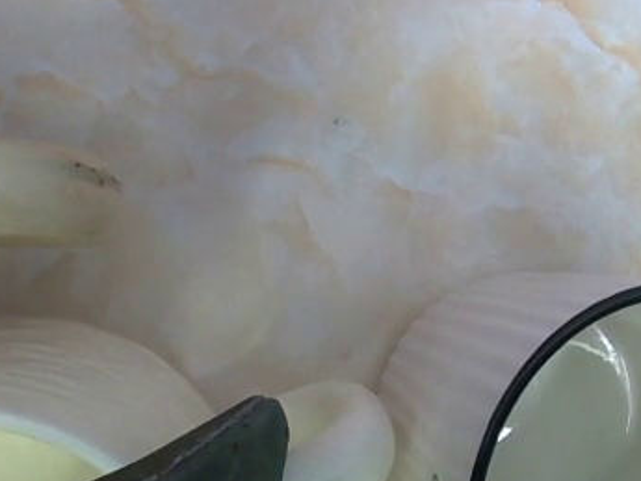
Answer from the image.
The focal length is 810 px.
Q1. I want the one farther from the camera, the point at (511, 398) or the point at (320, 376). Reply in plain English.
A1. The more distant is the point at (320, 376).

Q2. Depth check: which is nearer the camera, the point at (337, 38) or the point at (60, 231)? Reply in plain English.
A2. The point at (60, 231) is closest.

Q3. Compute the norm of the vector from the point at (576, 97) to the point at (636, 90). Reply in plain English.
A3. My estimate is 2.1 cm.

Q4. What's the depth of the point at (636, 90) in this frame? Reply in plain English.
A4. That's 24.1 cm.

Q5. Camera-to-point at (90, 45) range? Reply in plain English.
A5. Around 22.1 cm.

